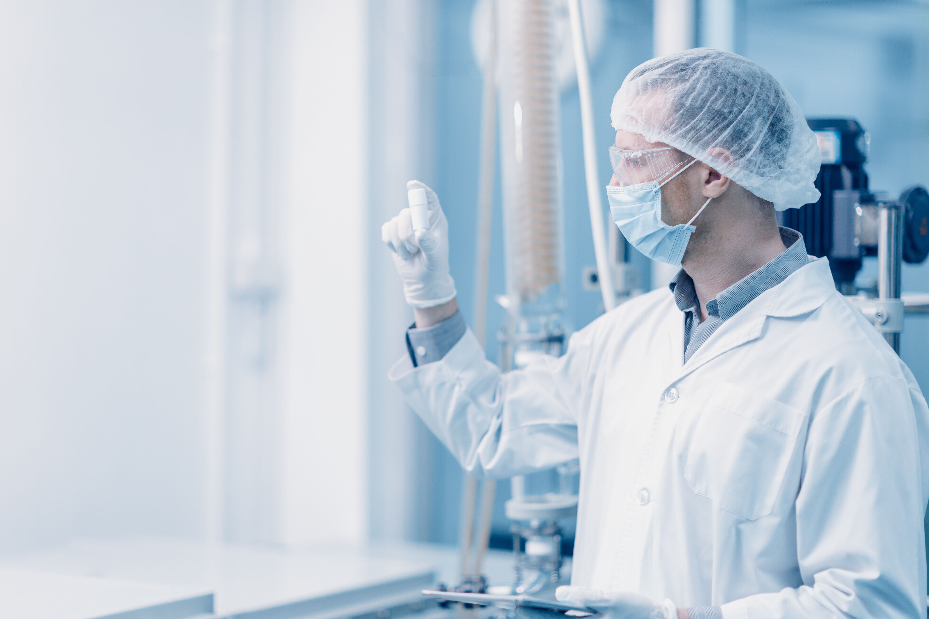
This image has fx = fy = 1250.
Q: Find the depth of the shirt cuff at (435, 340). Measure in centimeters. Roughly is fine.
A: 173 cm
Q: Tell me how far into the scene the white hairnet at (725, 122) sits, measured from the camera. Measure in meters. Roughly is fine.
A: 1.51 m
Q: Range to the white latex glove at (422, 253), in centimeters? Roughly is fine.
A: 169 cm
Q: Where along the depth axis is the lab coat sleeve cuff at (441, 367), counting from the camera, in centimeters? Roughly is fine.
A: 173 cm
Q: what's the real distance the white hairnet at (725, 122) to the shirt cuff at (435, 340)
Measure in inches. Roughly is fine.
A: 20 in
